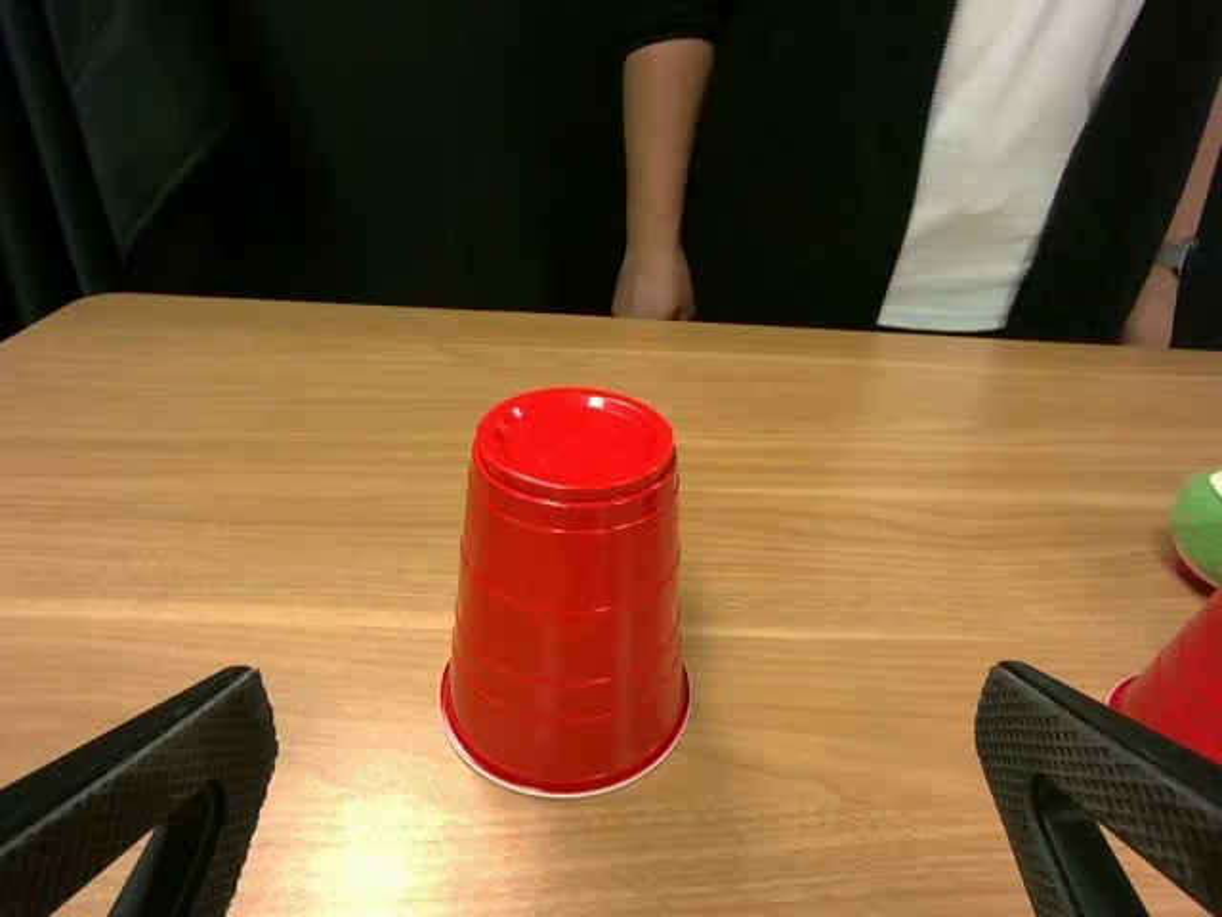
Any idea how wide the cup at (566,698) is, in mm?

68 millimeters.

